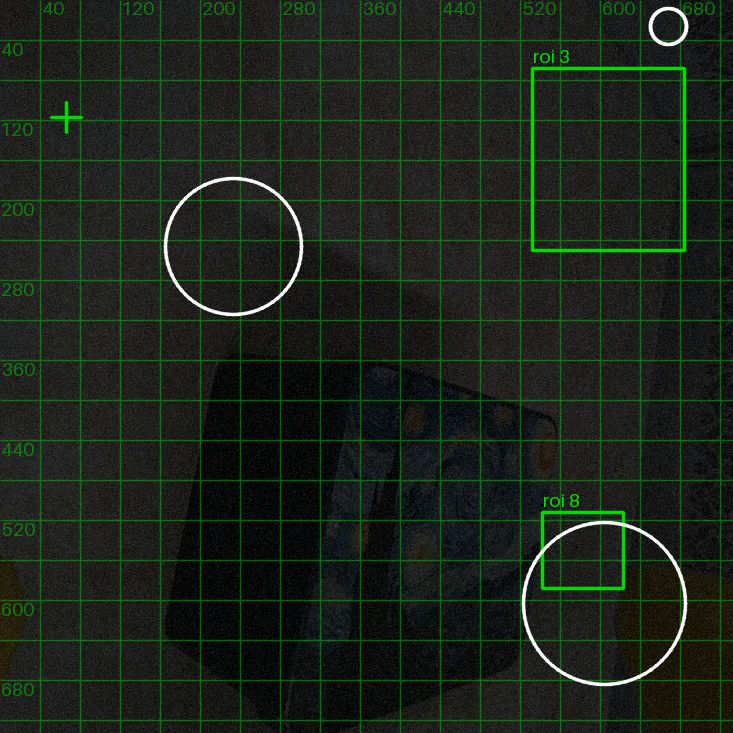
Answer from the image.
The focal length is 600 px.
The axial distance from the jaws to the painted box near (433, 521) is 4.6 inches.
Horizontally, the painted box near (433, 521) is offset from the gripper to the right.
